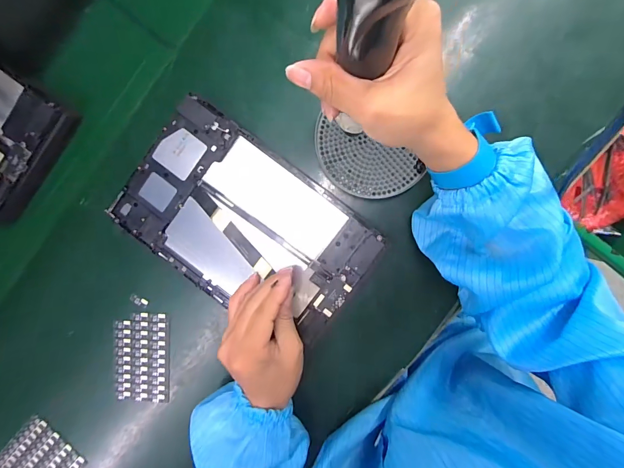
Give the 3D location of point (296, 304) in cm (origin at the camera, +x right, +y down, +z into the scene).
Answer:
(-1.6, 7.0, 33.1)

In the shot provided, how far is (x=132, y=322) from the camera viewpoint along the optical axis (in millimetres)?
371

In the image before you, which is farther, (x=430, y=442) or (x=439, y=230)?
(x=439, y=230)

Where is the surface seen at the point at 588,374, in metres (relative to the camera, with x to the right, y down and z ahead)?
(0.203, 0.103, 0.247)

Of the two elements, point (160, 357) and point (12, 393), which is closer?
point (160, 357)

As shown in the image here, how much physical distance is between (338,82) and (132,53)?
28.3 cm

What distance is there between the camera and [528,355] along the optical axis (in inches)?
11.05

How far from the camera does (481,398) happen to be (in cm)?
32.2

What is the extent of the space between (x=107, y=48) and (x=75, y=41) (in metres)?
0.037

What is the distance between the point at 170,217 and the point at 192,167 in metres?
0.054

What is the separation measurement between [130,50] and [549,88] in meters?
0.427

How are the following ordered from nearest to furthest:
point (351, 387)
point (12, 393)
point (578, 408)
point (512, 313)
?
1. point (578, 408)
2. point (512, 313)
3. point (351, 387)
4. point (12, 393)

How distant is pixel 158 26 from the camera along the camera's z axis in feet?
1.182

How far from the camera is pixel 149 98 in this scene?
36.2cm

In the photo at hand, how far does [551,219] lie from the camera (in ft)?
0.802

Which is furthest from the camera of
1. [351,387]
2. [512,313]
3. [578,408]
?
[351,387]

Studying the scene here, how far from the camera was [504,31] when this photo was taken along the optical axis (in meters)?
0.322

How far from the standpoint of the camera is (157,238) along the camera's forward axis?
0.336 meters

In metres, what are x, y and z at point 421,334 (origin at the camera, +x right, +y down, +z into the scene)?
(0.115, 0.106, 0.353)

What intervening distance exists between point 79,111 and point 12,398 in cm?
49.9

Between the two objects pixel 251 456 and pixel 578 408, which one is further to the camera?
pixel 251 456

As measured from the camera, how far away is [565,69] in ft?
1.051

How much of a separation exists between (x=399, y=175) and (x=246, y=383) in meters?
0.236
